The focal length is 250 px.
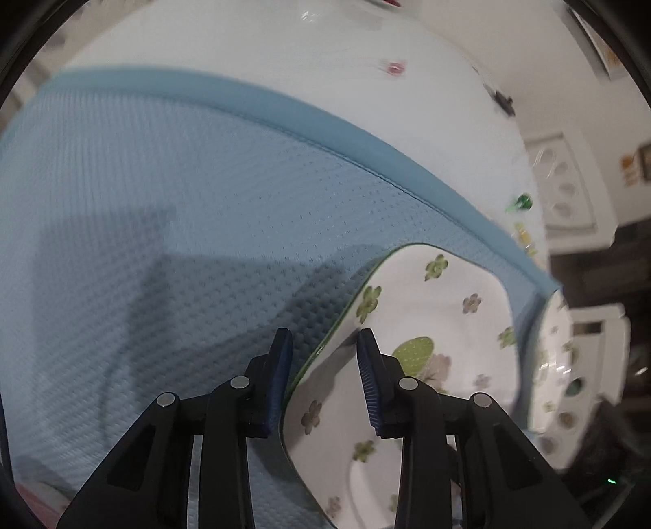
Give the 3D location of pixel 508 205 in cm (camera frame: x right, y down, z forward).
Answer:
(25.0, -8.9, 26.1)

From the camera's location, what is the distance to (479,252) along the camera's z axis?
0.640 ft

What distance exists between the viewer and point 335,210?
0.481ft

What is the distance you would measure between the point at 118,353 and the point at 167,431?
0.236ft

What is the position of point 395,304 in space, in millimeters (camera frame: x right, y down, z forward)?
(40, 18, 136)

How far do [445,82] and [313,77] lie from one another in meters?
0.26

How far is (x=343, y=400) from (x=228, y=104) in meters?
0.19

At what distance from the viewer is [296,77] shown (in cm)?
16.7

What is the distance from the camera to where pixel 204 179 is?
121 mm

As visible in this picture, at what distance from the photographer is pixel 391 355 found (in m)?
0.14

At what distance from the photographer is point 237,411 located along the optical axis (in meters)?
0.07

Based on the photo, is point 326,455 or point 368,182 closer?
point 326,455

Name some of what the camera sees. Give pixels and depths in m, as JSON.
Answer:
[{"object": "blue mat", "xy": [171, 212], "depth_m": 0.112}]

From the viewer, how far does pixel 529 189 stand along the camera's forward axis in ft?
1.06

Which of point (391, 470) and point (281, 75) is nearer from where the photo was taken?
point (391, 470)

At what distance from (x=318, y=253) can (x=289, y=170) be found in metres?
0.05

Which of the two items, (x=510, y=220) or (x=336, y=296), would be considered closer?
(x=336, y=296)

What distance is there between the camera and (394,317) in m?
0.14
